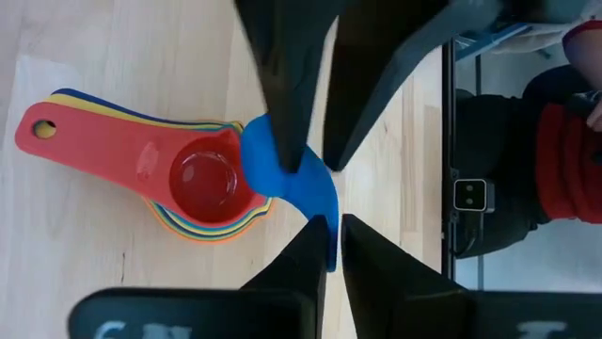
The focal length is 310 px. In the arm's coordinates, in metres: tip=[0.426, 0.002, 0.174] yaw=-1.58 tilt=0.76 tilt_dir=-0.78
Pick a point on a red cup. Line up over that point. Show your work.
Red cup: at (202, 179)
Where the gripper would land: (228, 225)
Gap right in the image ≈ -0.014 m
Gap up in the image ≈ 0.031 m
Image right, in the arm's axes = (cos(yaw), sin(yaw)) = (cos(-1.58), sin(-1.58)) = (-0.009, -1.000)
Image up, in the arm's axes = (-sin(yaw), cos(yaw)) = (1.000, -0.009)
Move = gap right × image right + gap up × image up = -0.014 × (-0.009, -1.000) + 0.031 × (1.000, -0.009) = (0.031, 0.014) m
Goal = tip + move = (0.426, 0.002) + (0.031, 0.014) = (0.457, 0.016) m
Length of the move = √(0.031² + 0.014²) = 0.034 m
Lined up before the move (within 0.02 m)? 0.034 ≥ 0.02, so no
